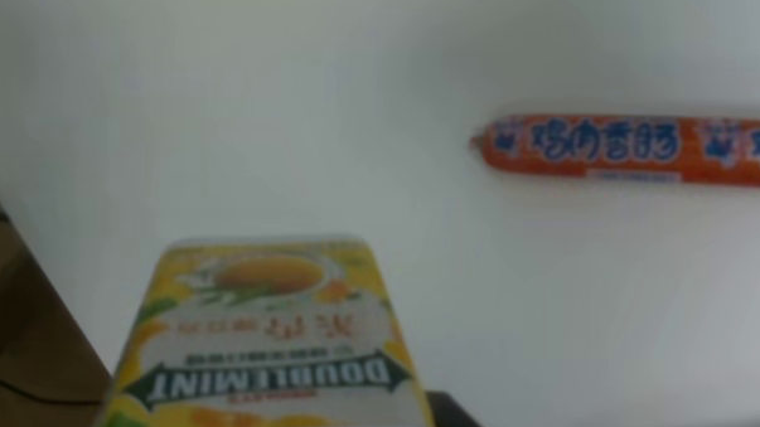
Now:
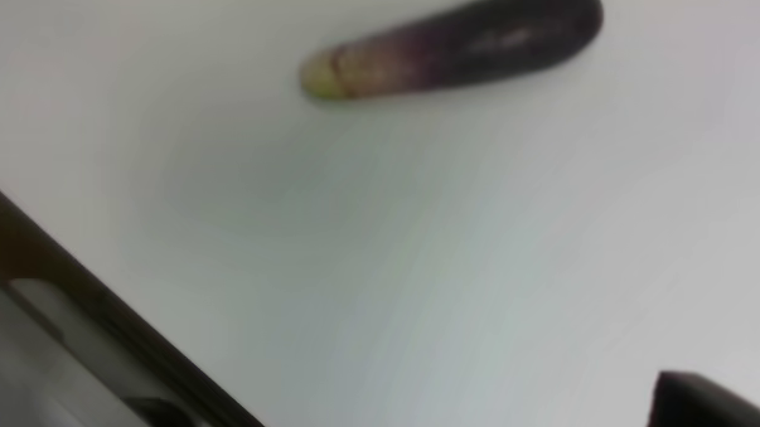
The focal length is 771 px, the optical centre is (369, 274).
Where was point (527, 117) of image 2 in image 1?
out of view
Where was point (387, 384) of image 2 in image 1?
out of view
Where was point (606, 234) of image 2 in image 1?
out of view
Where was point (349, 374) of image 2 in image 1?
out of view
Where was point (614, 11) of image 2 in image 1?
out of view
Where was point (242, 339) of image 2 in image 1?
out of view
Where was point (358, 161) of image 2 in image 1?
out of view
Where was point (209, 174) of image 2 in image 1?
out of view
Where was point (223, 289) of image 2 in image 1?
out of view
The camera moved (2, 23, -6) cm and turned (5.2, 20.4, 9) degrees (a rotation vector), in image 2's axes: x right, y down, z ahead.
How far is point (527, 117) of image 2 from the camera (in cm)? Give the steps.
Same point in image 1: out of view, so can't triangulate
Depth ≈ 39.8 cm
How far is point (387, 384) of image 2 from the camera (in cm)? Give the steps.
Same point in image 1: out of view, so can't triangulate
Depth ≈ 38.0 cm
